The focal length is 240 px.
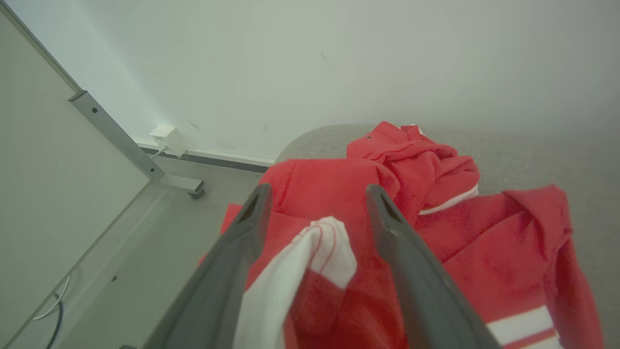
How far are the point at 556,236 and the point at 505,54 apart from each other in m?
0.292

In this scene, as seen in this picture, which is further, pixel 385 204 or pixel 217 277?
pixel 385 204

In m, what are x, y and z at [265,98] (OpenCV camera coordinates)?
(-0.097, -0.151, 0.523)

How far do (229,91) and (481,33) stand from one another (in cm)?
47.7

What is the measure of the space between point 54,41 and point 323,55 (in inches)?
27.31

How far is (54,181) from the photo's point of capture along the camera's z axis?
549mm

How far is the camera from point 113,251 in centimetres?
69.7

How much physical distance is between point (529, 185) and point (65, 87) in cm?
87.5

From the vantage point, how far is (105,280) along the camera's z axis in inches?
24.83

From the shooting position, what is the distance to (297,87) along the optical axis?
47.2 centimetres

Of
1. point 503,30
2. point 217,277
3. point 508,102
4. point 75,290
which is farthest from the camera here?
point 75,290

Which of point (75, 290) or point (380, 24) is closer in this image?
point (380, 24)

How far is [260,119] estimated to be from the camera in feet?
1.887

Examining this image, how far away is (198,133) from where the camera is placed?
2.341ft

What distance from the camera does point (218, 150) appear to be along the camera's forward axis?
74.4cm

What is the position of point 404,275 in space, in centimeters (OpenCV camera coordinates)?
(2.8, 3.2, 7.1)

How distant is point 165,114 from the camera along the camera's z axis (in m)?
0.711

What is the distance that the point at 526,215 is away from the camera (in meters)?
0.142

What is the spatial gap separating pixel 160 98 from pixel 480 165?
29.99 inches

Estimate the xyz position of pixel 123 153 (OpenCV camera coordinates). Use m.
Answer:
(-0.547, -0.040, 0.687)

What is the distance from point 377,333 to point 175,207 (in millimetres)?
825

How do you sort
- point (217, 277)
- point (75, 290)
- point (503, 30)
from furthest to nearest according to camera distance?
point (75, 290)
point (503, 30)
point (217, 277)

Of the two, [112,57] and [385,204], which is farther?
[112,57]
